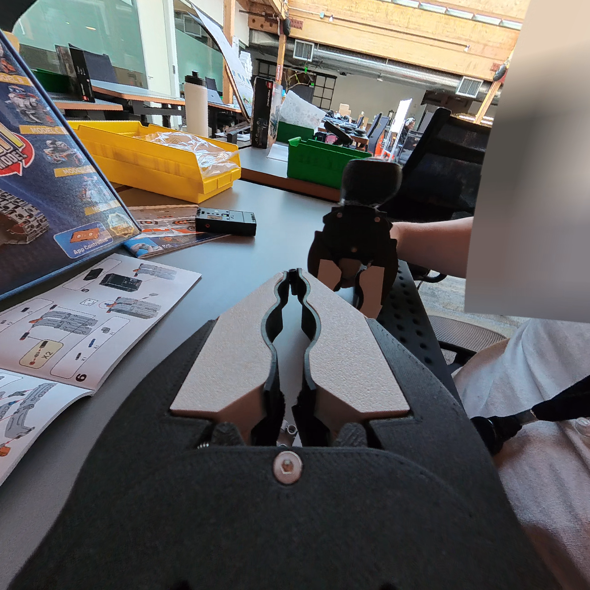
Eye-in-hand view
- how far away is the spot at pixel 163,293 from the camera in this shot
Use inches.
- 11.7 inches.
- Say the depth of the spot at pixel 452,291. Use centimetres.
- 202.3 centimetres.
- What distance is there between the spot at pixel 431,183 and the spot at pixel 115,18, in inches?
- 246.4 inches.
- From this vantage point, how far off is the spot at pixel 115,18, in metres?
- 4.079 metres.
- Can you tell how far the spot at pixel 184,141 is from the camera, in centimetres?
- 61.4 centimetres.
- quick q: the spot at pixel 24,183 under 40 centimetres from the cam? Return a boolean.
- True
